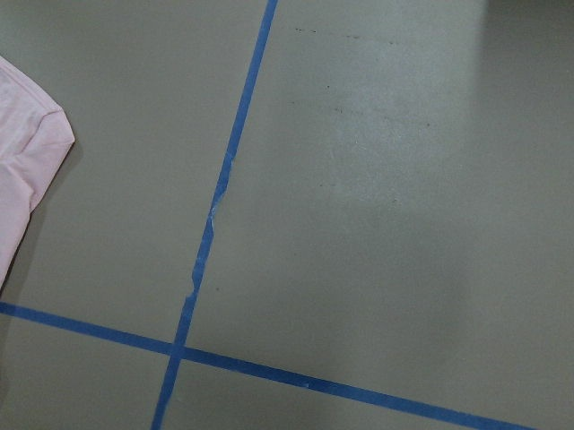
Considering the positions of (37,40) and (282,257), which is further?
(37,40)

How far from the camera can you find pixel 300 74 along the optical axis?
15.91 inches

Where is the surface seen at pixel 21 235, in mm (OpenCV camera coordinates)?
(-248, 20, 385)

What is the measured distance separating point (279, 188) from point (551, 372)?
10.56 inches

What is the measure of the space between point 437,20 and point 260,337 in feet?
1.134

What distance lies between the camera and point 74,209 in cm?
38.9

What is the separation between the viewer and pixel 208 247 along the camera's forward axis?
0.371m

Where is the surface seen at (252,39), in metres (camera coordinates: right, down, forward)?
(-0.036, -0.175, 0.417)

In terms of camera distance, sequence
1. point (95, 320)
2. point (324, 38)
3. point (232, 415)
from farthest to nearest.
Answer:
point (324, 38)
point (95, 320)
point (232, 415)

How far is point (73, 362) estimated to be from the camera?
0.356 metres

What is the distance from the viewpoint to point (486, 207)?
14.25 inches

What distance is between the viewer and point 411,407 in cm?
33.0

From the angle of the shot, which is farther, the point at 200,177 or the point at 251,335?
the point at 200,177

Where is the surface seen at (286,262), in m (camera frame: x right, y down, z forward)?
(-0.001, 0.042, 0.363)

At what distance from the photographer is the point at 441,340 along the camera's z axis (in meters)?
0.339

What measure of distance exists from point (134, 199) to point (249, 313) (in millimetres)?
152

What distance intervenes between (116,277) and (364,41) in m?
0.324

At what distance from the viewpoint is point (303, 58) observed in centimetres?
40.8

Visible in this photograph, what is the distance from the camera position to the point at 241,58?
1.356 ft

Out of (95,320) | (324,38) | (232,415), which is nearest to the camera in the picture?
(232,415)

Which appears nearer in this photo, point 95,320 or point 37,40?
point 95,320

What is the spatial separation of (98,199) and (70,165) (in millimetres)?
48

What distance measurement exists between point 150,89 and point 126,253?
0.164m
